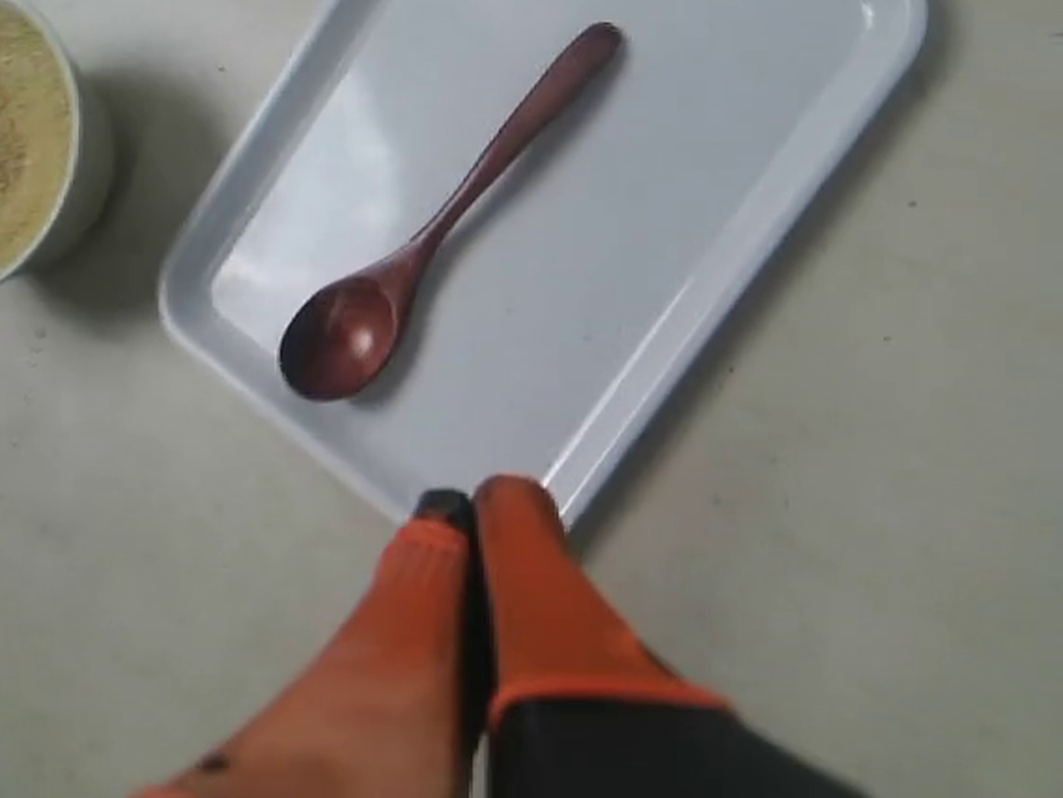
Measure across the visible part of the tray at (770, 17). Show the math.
Actual span ≈ 18.8 cm
Opposite edges: (328, 2), (733, 298)
Span in the image = √((733 − 328)² + (298 − 2)²) = 502 px
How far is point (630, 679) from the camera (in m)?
0.07
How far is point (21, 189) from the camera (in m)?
0.36
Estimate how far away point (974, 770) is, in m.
0.28
